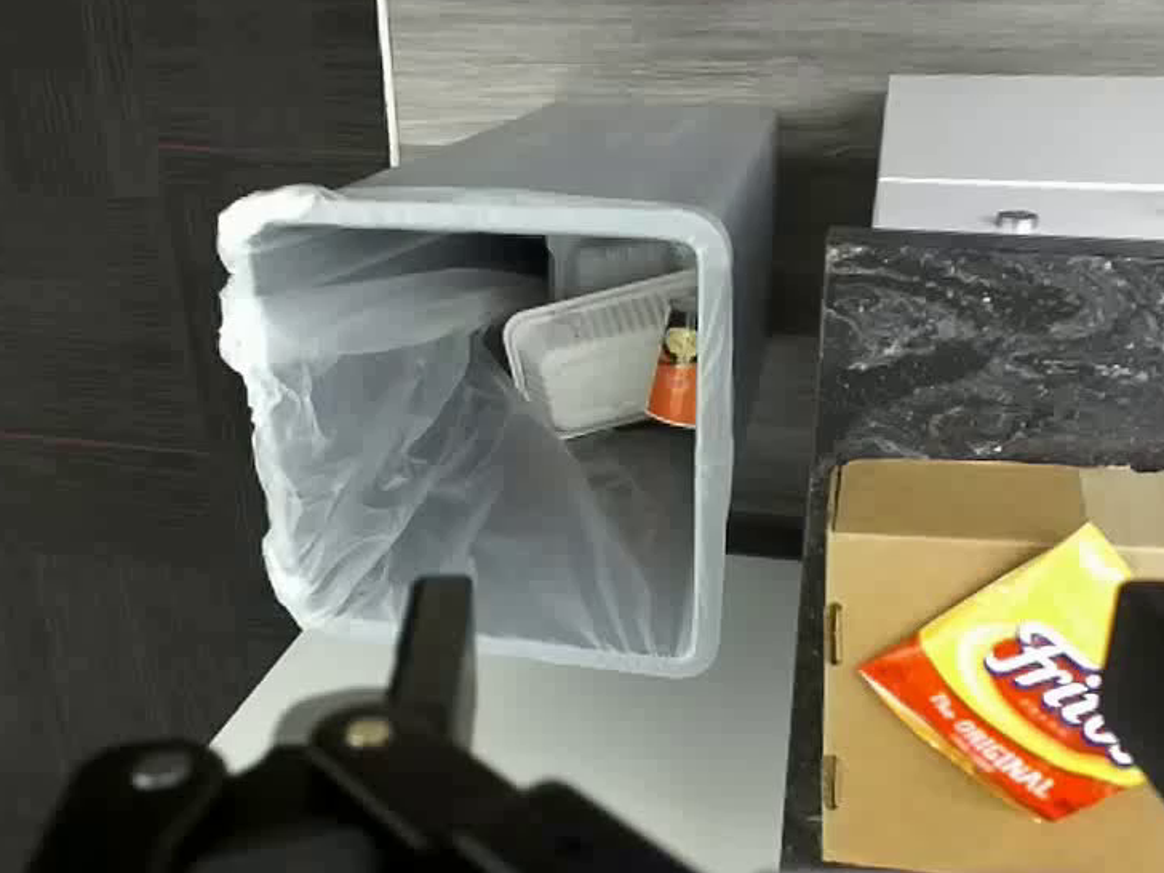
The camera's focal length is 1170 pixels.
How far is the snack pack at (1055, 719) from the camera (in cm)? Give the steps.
True span: about 11.4 cm
Edges: (977, 593), (1104, 797)
Apparent span = sqrt((1104 - 977)^2 + (797 - 593)^2) = 240 px
Depth = focal length * true span / apparent span = 1170 * 11.4 / 240 = 55.6 cm
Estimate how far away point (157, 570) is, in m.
2.072
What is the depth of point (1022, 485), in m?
0.605
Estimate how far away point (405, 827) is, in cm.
10.0
